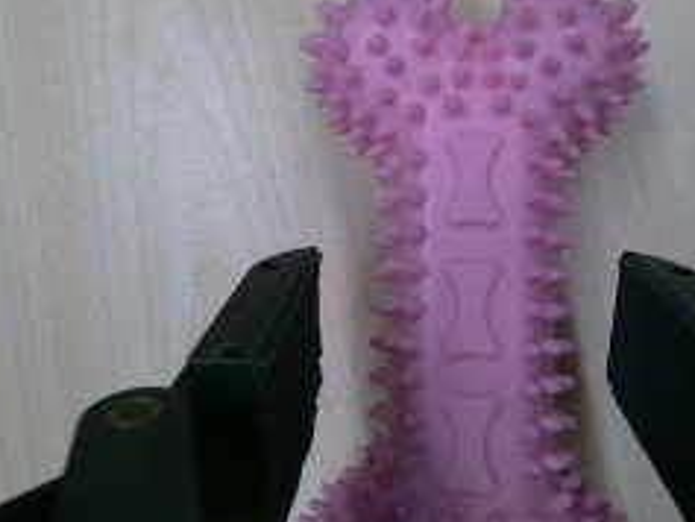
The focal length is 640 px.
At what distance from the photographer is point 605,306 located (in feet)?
0.399

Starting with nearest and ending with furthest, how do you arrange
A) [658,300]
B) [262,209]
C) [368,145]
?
[658,300], [368,145], [262,209]

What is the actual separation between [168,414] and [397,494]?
0.152 ft

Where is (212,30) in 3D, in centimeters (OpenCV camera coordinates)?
(-2.9, -4.9, 13.9)

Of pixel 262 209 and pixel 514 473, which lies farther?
pixel 262 209

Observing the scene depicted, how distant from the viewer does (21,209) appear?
142mm

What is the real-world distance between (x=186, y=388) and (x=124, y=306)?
72mm

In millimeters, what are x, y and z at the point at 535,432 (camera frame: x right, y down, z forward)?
(29, 26, 95)

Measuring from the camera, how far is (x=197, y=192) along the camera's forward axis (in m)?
0.136

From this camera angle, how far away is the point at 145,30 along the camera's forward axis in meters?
0.141

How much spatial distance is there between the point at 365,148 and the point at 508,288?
1.45 inches

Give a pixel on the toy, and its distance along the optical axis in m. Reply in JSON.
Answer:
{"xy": [473, 294], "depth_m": 0.099}

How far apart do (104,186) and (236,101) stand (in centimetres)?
3.3

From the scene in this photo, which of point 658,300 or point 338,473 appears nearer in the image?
point 658,300

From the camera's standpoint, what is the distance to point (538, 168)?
102 mm

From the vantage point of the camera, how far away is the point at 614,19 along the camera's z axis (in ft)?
0.330

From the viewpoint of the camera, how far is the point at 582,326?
0.122 m

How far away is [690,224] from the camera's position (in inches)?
4.73
